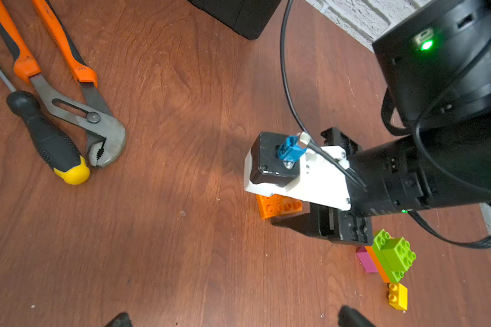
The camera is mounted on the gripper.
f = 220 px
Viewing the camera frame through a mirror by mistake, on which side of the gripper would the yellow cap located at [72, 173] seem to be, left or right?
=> right
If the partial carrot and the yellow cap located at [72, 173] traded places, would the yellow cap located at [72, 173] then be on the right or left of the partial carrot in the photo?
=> right
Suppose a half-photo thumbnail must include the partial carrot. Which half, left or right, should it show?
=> right
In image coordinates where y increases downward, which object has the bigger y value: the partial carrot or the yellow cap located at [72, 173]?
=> the partial carrot
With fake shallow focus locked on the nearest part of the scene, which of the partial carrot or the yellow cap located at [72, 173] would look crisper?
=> the yellow cap
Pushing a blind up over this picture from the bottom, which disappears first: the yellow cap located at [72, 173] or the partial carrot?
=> the partial carrot
